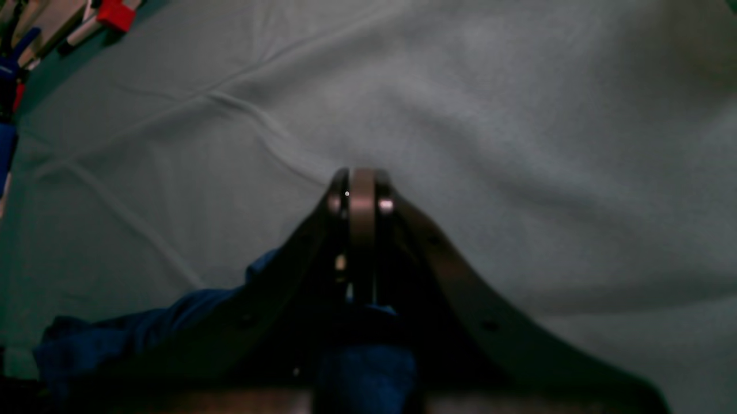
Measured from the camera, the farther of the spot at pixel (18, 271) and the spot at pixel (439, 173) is the spot at pixel (18, 271).
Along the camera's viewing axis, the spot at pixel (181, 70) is 34 centimeters out.
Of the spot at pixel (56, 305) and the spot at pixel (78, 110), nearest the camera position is the spot at pixel (56, 305).
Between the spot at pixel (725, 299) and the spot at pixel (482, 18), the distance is 20 centimeters.
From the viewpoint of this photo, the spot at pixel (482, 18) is 21 centimeters away.
